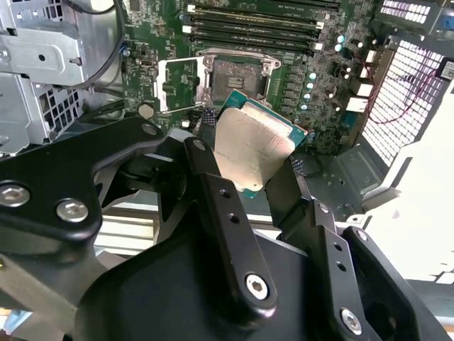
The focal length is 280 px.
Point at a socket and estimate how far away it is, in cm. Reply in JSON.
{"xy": [237, 79], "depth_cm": 35.0}
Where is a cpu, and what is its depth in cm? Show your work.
Position in the image: (252, 145)
Edges: (215, 125), (280, 166)
Size in the image = sqrt((280 - 215)^2 + (166 - 125)^2) = 77 px
Actual size ≈ 4.0 cm
Distance from the camera = focal length * actual size / size in the image = 280 * 4.0 / 77 = 14.5 cm
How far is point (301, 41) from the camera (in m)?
0.322
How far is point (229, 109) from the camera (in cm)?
13.5
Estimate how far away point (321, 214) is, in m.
0.115
